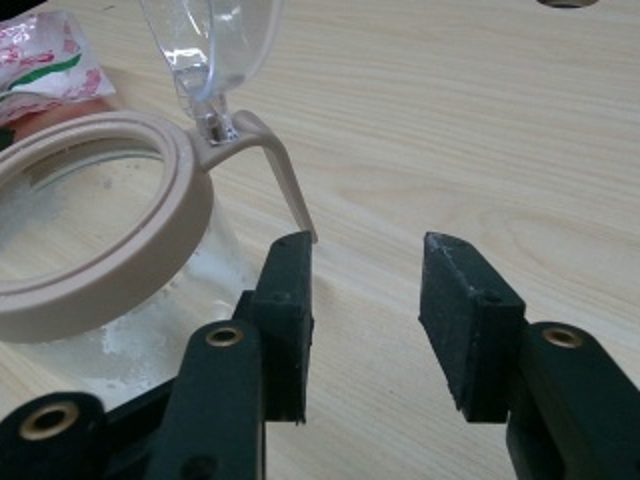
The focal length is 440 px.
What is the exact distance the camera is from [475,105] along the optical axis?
0.892ft

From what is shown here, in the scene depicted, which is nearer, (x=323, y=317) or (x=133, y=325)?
(x=133, y=325)

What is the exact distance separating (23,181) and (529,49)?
1.039 feet

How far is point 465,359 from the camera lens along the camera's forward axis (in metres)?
0.077

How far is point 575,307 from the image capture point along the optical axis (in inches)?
6.95

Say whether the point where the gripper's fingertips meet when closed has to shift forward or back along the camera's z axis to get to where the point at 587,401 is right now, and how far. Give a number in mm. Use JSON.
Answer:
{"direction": "back", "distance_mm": 57}

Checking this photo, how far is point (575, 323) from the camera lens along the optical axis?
0.564ft

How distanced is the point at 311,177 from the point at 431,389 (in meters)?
0.136

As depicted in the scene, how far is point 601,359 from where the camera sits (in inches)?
2.50

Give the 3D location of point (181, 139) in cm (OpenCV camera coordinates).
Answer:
(-4.3, -3.1, 13.5)

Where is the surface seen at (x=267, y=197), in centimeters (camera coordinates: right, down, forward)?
(-3.0, -2.4, 24.7)

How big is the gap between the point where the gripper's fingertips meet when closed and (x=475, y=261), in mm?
32

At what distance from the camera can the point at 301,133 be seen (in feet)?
0.919

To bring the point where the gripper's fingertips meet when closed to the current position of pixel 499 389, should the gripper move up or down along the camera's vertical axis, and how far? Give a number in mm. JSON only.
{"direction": "down", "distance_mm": 20}

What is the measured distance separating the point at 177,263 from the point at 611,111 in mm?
261

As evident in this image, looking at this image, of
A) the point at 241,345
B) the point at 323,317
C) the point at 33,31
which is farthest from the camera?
the point at 33,31

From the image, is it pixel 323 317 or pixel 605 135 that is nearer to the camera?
pixel 323 317

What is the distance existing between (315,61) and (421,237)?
19.4 cm

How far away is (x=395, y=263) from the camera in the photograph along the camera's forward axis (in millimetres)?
205

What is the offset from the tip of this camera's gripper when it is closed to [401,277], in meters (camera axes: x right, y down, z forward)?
(0.026, 0.011, 0.087)

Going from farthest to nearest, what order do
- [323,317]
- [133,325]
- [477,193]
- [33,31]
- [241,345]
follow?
[33,31] > [477,193] > [323,317] > [133,325] > [241,345]

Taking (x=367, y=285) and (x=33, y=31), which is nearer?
(x=367, y=285)

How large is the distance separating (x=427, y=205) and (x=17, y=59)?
0.915 ft

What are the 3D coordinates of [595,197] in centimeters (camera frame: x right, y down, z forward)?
(13.7, -2.1, 21.1)

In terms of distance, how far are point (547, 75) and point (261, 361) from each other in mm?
296

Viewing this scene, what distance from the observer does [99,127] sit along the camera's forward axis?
148 millimetres

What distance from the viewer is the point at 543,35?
31.3cm
